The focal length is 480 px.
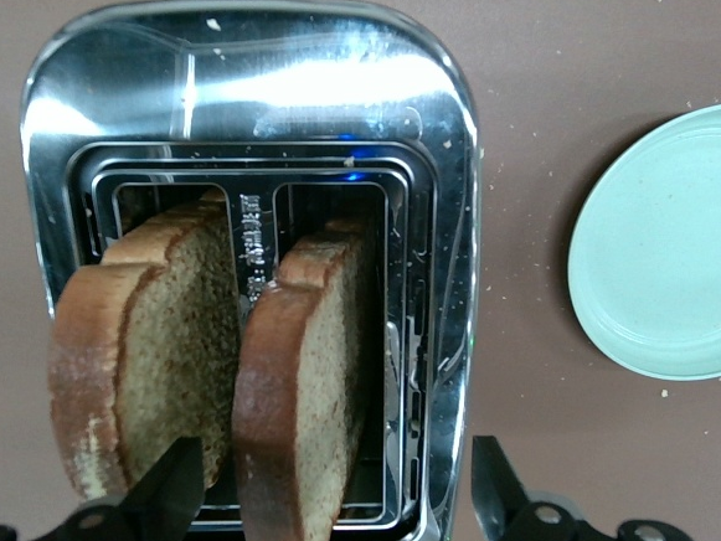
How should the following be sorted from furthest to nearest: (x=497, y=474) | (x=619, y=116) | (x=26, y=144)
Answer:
(x=619, y=116)
(x=26, y=144)
(x=497, y=474)

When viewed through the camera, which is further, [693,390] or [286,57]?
[693,390]

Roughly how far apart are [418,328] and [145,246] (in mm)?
94

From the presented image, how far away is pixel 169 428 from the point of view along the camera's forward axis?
6.17 inches

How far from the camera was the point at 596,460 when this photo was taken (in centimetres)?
40.8

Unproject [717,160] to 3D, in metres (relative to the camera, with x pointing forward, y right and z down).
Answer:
(0.320, 0.243, -0.075)

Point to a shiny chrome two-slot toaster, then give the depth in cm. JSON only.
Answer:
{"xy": [438, 152], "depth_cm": 15.1}

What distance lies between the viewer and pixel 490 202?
33.9 centimetres

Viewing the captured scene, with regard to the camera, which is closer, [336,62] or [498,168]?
[336,62]

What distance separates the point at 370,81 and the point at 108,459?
130 millimetres

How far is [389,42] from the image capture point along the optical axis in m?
0.140

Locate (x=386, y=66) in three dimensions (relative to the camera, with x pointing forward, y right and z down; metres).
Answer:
(0.142, 0.008, -0.061)

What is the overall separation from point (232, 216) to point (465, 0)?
0.771ft

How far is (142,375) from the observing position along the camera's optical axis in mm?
139

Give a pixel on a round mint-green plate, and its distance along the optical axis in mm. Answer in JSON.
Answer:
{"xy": [675, 245], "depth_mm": 341}

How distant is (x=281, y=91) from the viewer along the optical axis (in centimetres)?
14.4

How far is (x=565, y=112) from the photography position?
0.319 m

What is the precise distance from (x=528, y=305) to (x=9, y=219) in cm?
38.4

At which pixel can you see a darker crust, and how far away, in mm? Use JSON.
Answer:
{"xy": [89, 349], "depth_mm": 126}

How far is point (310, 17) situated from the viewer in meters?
0.139

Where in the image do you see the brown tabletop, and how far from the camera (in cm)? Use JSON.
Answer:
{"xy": [587, 40], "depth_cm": 30.6}
